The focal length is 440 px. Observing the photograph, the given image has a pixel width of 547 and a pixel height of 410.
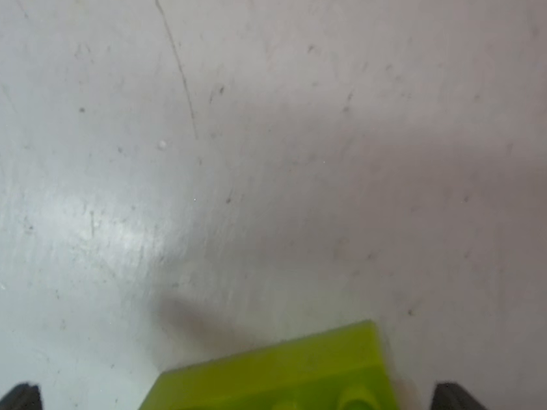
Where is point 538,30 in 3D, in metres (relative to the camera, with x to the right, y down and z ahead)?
(0.058, -0.037, 0.100)

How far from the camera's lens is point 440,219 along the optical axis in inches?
4.38

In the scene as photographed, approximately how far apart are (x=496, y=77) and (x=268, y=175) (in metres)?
0.057

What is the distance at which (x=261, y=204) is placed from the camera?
0.381 ft

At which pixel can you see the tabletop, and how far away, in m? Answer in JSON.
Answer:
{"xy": [105, 41], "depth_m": 0.111}

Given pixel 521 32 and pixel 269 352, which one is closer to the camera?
pixel 521 32

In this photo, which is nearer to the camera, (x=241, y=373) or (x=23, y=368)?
(x=241, y=373)

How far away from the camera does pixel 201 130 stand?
4.47 inches

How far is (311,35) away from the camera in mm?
105

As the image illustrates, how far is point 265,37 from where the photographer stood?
0.349 ft

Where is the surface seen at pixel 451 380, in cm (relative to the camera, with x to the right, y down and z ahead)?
(4.3, 4.0, 11.9)

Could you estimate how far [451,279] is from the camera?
114mm

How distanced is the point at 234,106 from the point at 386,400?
0.238 ft

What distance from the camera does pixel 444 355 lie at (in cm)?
11.8

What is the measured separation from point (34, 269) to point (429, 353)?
113mm

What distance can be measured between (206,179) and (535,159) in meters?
0.079

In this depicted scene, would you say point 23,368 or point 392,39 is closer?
point 392,39

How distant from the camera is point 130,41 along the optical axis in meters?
0.110
